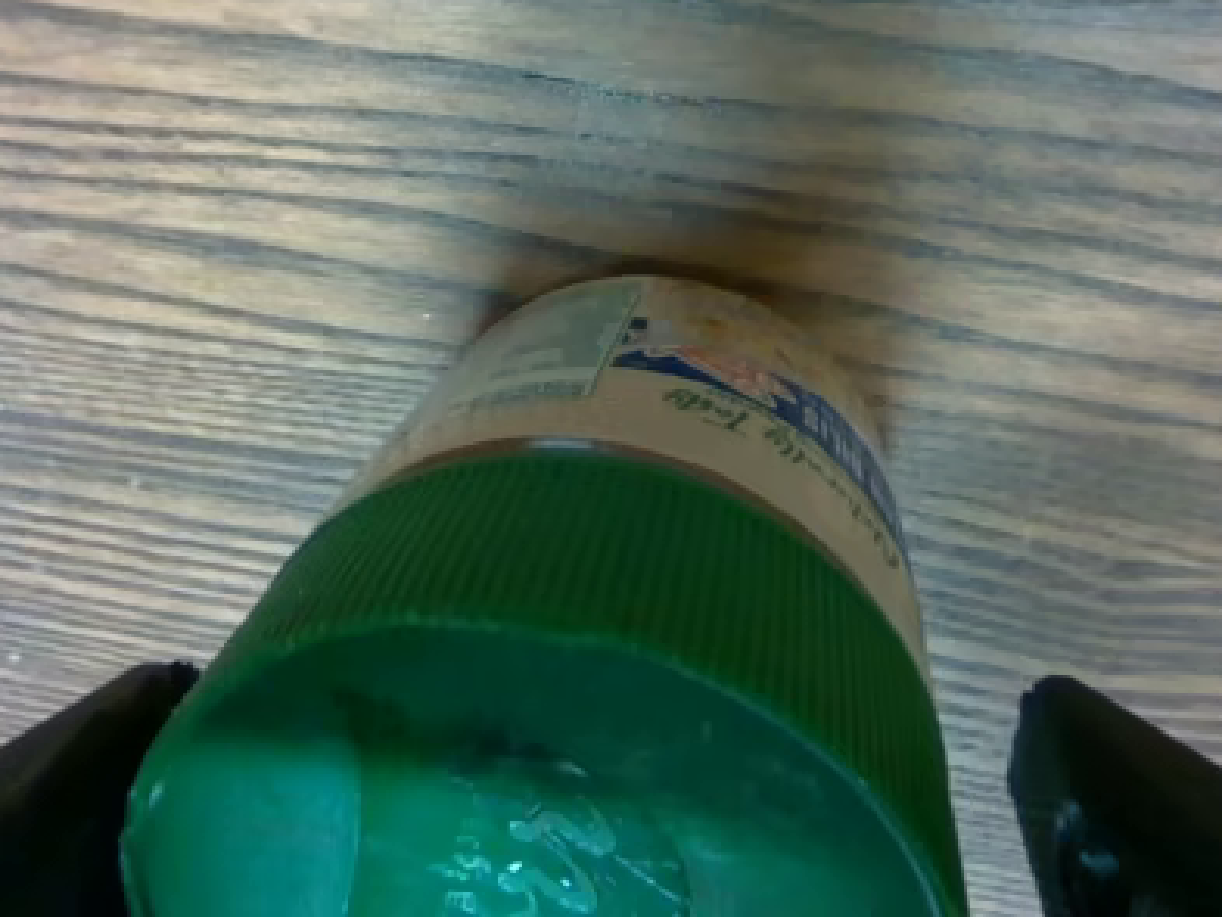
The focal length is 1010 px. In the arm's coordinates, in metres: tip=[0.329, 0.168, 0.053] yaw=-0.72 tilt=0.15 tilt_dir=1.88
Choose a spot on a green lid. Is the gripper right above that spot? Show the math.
Green lid: pixel (555, 704)
Spot straight below the gripper: (668, 450)
Gap right in the image ≈ -0.001 m
Gap up in the image ≈ 0.021 m, ignoring height (the point only appears below the landing spot because of the viewpoint)
Image right, in the arm's axes = (cos(yaw), sin(yaw)) = (cos(-0.72), sin(-0.72)) = (0.752, -0.659)
Image up, in the arm's axes = (-sin(yaw), cos(yaw)) = (0.659, 0.752)
Move = gap right × image right + gap up × image up = -0.001 × (0.752, -0.659) + 0.021 × (0.659, 0.752) = (0.013, 0.016) m
Goal = tip + move = (0.329, 0.168) + (0.013, 0.016) = (0.342, 0.184) m
Distance to move = √(0.013² + 0.016²) = 0.021 m
Lined up (within 0.02 m)? 0.021 ≥ 0.02, so no
